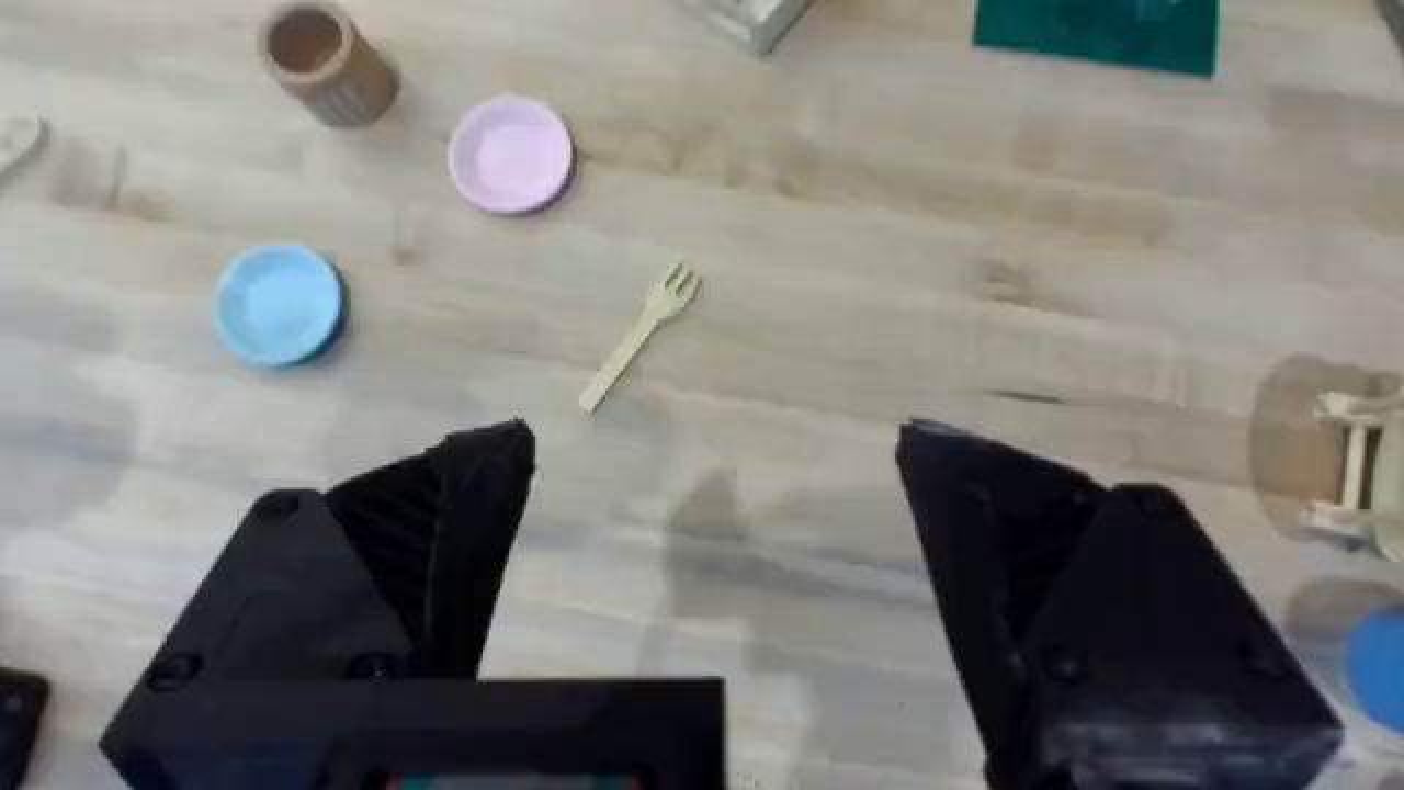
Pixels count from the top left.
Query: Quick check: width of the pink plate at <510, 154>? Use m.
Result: Around 0.082 meters.
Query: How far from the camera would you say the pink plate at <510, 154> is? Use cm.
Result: Around 52.1 centimeters.
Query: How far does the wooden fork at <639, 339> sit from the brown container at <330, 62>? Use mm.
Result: Around 246 millimeters.
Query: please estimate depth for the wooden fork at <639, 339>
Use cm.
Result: Around 50.1 centimeters.
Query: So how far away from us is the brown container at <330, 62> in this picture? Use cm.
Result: Around 47.7 centimeters.
